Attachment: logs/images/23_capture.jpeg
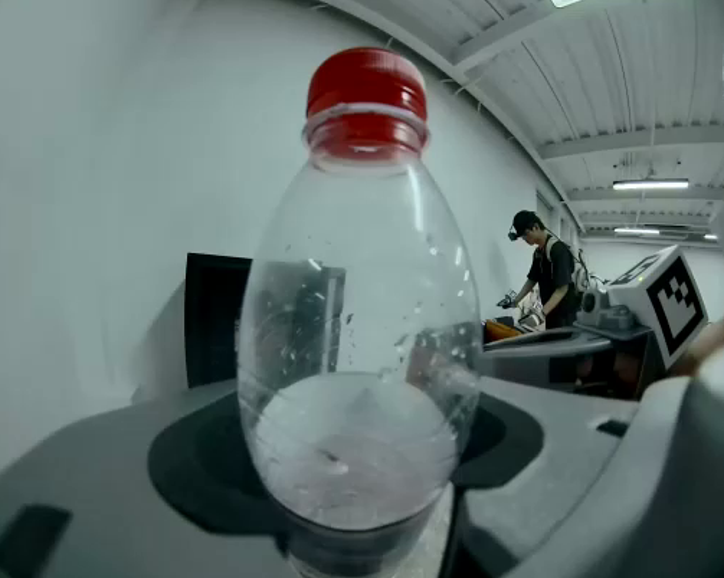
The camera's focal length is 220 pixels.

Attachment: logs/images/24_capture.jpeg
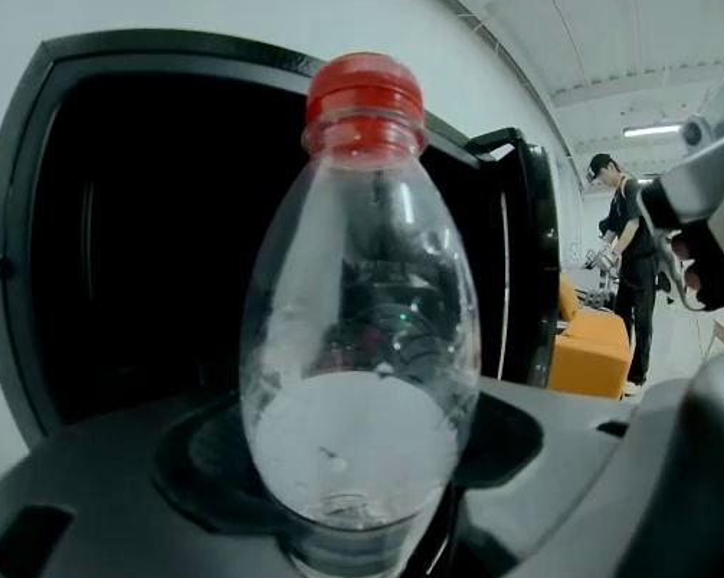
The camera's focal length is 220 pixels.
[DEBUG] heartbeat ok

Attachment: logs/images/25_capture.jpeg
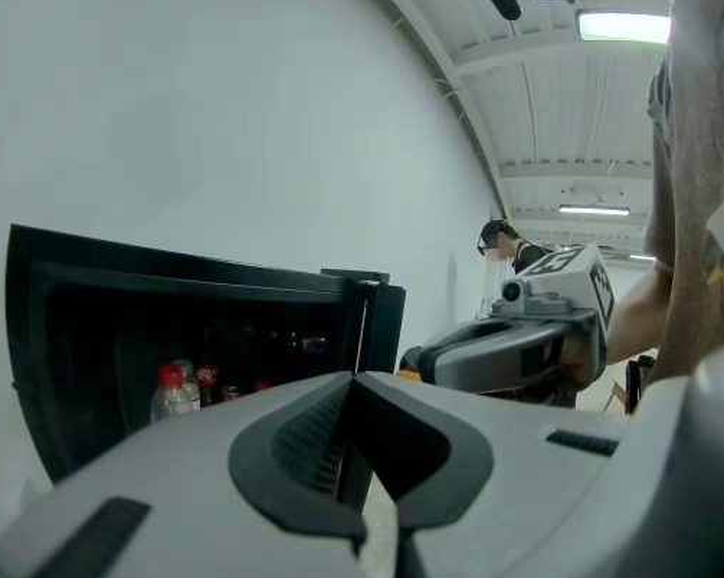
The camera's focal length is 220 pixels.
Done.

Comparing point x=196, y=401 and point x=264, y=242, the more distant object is point x=264, y=242.
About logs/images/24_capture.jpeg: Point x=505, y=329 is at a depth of 21.8 centimeters.
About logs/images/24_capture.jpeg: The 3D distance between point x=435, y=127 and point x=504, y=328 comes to 21.4 centimeters.
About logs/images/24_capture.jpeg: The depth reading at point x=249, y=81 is 6.9 centimeters.
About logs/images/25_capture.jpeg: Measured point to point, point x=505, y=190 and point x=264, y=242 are 401.2 centimeters apart.
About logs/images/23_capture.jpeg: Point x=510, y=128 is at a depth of 180.0 centimeters.
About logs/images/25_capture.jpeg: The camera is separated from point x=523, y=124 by 167.7 centimeters.
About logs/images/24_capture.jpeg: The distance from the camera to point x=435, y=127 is 14.1 centimeters.
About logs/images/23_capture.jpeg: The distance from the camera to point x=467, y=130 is 159.2 centimeters.
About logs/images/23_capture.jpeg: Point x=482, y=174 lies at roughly 176.4 centimeters from the camera.
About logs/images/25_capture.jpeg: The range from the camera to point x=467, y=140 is 195.5 centimeters.
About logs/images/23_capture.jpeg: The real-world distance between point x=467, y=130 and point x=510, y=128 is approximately 80.9 centimeters.
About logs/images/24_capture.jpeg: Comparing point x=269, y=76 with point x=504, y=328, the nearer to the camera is point x=269, y=76.
